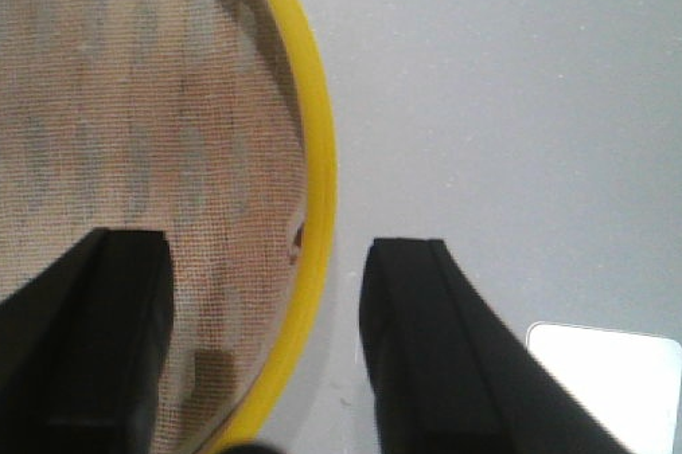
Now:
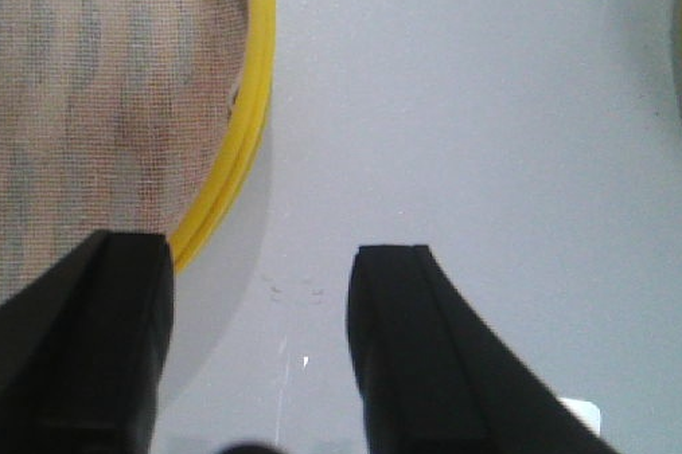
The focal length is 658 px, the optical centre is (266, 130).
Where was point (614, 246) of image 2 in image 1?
out of view
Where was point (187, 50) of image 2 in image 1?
[242, 175]
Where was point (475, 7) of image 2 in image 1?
[560, 86]
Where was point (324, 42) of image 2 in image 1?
[390, 133]
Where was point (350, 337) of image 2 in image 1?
on the gripper
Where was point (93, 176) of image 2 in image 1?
hidden
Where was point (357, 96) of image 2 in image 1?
[428, 192]
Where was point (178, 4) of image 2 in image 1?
[229, 126]
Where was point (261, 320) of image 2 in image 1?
[335, 437]
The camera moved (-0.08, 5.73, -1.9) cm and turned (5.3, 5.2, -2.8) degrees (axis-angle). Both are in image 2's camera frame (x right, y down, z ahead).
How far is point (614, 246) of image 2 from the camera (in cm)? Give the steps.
Match in image 1: out of view, so can't triangulate
Estimated depth ≈ 24.1 cm
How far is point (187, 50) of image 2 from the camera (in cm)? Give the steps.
Match in image 1: (242, 175)
Lens distortion: small
With the camera's turn undone = (242, 175) rotated by (-5.3, -5.2, 2.8) degrees = (178, 235)
Disparity in y = 235 - 50 = 185 px
Pixels from centre = 235 - 130 = 105 px
Depth = (focal length × move down - pixels from centre × move ahead) / disparity = (658 × 5.73 - 105 × (-1.9)) / 185 = (3770.34 - (-199.5)) / 185 = 3969.84 / 185 = 21.5 cm
